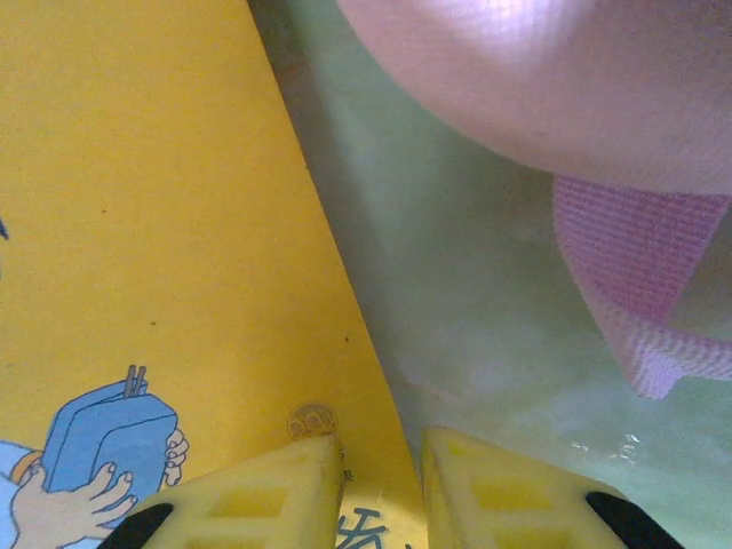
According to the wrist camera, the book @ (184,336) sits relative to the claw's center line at 0.028 m up.
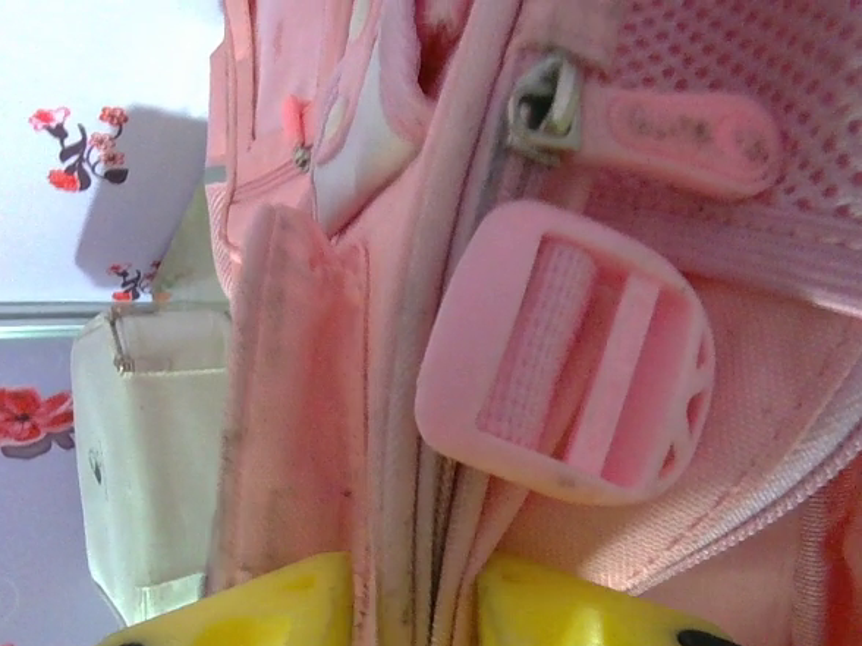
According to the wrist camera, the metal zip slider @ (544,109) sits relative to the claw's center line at 0.070 m up.
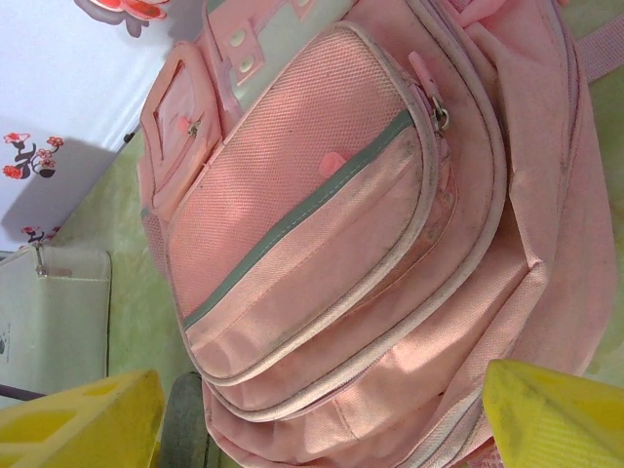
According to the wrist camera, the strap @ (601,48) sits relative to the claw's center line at 0.078 m up.
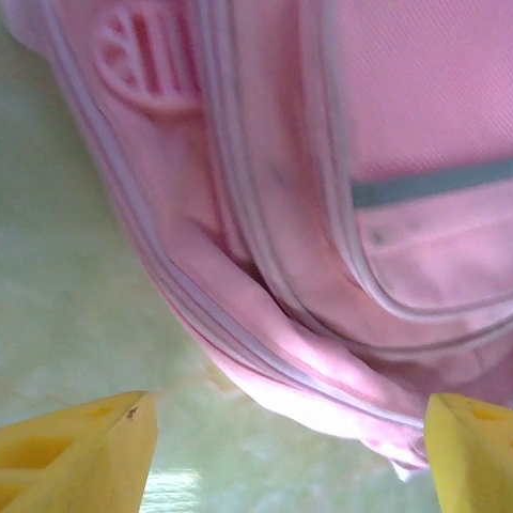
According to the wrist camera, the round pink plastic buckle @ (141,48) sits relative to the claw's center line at 0.066 m up.
